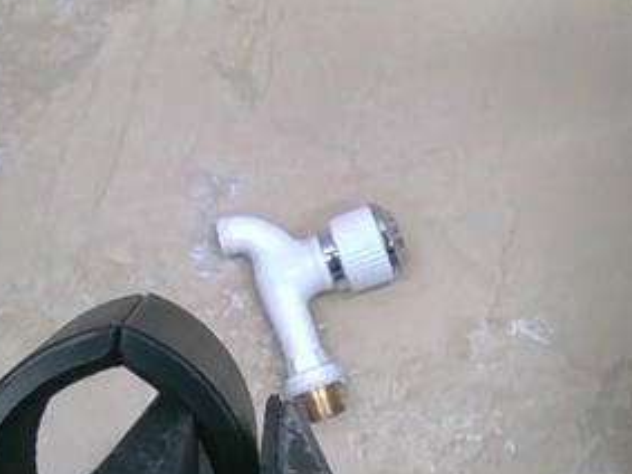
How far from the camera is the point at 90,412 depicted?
455 millimetres

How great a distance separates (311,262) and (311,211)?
0.04 meters

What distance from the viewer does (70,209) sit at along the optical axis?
48.1cm

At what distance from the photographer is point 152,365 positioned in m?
0.13

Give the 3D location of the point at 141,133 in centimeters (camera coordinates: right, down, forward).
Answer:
(-9.0, -5.3, 49.4)

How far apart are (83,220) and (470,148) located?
20.2 cm

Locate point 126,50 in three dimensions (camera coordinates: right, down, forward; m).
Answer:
(-0.101, -0.098, 0.506)

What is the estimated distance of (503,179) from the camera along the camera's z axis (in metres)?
0.50

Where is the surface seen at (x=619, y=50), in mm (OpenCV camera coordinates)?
(163, -100, 524)

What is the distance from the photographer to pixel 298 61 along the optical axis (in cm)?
51.1

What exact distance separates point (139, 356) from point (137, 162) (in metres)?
0.37

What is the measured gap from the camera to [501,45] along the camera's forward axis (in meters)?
0.52

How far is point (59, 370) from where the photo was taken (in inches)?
5.00

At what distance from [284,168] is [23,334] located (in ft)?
0.51

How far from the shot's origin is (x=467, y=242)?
489 millimetres

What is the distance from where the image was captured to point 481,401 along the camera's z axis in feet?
1.53
